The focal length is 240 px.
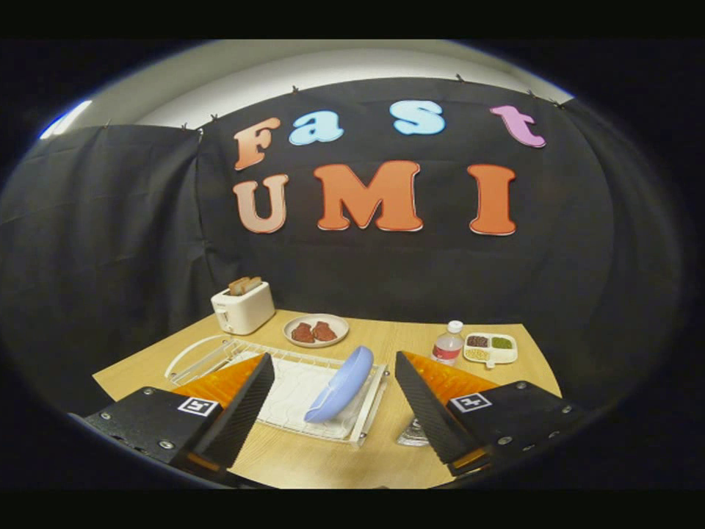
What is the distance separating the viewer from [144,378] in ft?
1.299

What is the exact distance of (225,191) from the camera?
2.911 ft

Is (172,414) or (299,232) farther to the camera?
(299,232)

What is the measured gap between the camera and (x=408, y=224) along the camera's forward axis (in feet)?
2.409

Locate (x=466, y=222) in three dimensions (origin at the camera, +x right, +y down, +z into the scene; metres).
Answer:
(0.358, -0.152, 0.682)

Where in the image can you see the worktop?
(319, 459)

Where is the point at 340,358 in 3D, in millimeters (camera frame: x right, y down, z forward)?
(-27, 286, 591)

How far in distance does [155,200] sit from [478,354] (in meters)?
1.375

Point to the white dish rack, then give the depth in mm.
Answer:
(290,389), 459 mm

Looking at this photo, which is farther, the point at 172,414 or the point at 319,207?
the point at 319,207

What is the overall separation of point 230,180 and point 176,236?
1.290 feet

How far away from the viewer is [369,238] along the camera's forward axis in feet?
2.564

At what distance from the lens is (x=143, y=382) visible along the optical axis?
1.242 feet

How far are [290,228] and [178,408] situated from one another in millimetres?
837

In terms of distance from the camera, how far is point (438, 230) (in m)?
0.714

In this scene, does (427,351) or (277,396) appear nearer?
(277,396)

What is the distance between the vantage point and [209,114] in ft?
2.746

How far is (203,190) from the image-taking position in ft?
3.011

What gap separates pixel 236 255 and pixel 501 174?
1076mm
